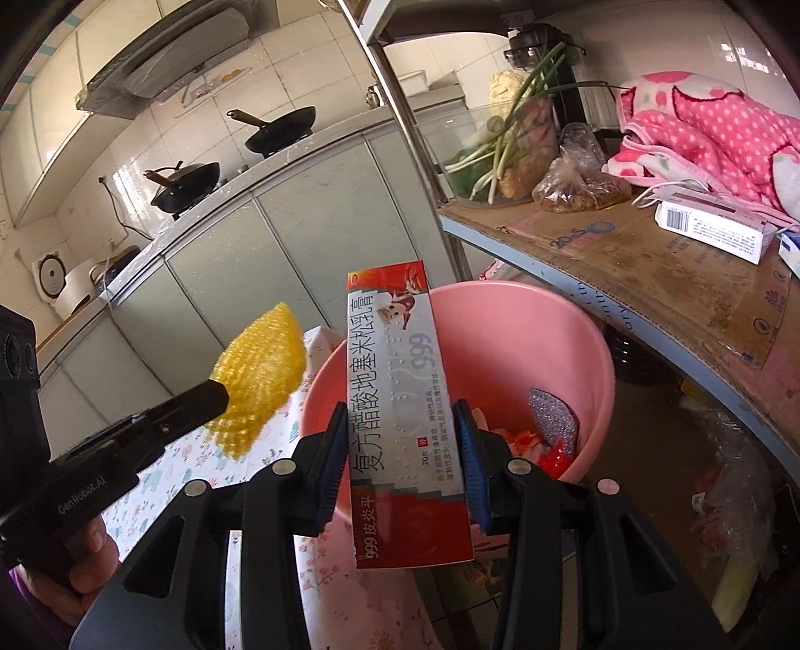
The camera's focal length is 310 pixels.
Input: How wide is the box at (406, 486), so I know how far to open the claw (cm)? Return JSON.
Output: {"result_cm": 3.7}
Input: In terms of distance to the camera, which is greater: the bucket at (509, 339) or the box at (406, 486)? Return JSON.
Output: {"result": "bucket"}
